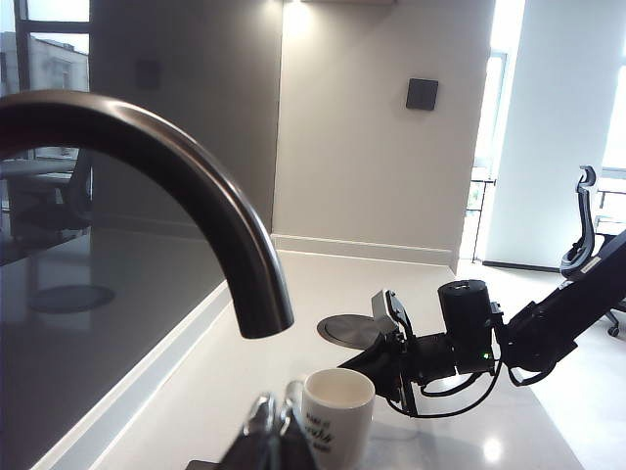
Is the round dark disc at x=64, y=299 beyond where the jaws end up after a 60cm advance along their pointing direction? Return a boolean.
false

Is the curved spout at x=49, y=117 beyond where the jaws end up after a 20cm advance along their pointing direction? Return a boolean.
false

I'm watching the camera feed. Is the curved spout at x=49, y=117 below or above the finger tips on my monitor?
In the image, the curved spout at x=49, y=117 is above the finger tips.

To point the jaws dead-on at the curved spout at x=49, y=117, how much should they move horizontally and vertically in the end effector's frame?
The alignment correction needed for the curved spout at x=49, y=117 in the gripper's own frame is 9.3cm to the left and 3.7cm up.

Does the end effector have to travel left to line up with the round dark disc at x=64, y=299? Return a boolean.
true

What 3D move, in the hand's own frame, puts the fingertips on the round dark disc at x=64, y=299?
Move 26.0cm to the left, 20.2cm down and 30.6cm forward.

